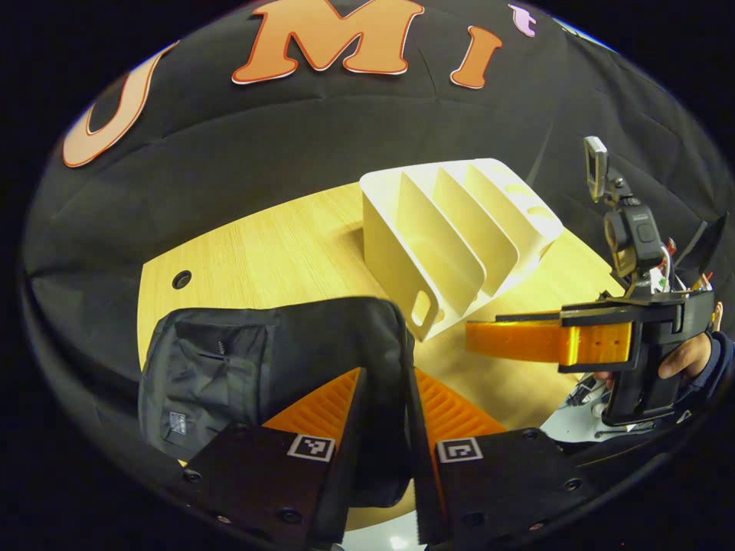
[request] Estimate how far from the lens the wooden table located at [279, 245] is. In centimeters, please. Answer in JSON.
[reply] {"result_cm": 51.2}
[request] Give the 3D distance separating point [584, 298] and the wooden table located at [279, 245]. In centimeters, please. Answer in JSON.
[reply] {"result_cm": 72.9}
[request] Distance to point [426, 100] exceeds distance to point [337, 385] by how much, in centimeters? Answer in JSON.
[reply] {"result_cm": 36.5}
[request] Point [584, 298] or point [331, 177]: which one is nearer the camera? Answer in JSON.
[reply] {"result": "point [584, 298]"}
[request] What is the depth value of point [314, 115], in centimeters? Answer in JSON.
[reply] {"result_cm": 41.7}
